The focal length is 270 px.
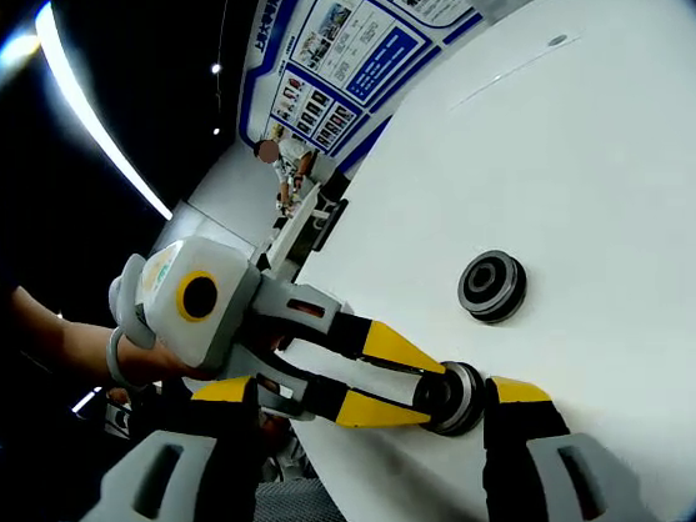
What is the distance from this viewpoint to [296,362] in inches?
14.95

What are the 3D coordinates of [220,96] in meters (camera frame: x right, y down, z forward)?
(-1.895, -2.333, 2.956)

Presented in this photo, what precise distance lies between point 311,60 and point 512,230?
2.865 metres

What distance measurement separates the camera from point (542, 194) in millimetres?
145

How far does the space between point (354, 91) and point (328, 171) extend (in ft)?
3.195

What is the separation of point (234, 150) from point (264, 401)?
16.284 feet

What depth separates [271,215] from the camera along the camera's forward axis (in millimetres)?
4295

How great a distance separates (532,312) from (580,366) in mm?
44

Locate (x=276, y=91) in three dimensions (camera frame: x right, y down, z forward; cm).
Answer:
(-93.7, -209.9, 273.9)

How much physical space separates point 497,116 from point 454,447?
0.335m

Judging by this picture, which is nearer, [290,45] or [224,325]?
[224,325]

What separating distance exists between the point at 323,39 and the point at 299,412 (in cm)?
275.5

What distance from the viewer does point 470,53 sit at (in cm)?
53.3

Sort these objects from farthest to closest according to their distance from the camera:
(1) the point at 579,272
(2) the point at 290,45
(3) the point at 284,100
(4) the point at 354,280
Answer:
(3) the point at 284,100 → (2) the point at 290,45 → (4) the point at 354,280 → (1) the point at 579,272

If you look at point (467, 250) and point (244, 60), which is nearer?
point (467, 250)

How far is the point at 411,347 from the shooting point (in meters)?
0.130

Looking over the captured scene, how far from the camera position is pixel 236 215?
413.0 cm

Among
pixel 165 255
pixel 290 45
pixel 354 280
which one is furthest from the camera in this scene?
pixel 290 45

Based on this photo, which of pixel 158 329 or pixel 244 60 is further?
pixel 244 60

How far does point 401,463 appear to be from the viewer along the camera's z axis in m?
0.130

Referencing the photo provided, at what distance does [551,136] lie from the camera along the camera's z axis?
6.14 inches

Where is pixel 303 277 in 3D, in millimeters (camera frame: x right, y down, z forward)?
(-111, 41, 643)

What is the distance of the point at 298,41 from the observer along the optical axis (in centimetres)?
193.2
